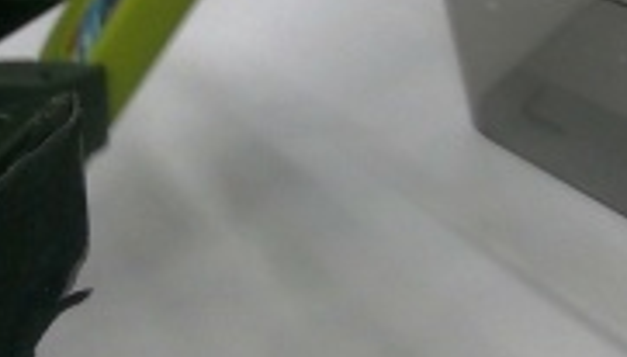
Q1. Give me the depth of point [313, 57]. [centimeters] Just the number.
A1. 37.3

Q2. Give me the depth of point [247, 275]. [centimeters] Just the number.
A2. 30.0

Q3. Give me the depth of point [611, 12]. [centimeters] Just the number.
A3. 19.8

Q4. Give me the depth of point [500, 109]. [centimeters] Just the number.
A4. 28.3

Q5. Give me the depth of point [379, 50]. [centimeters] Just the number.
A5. 36.1

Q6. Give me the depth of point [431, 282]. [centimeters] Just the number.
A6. 27.3

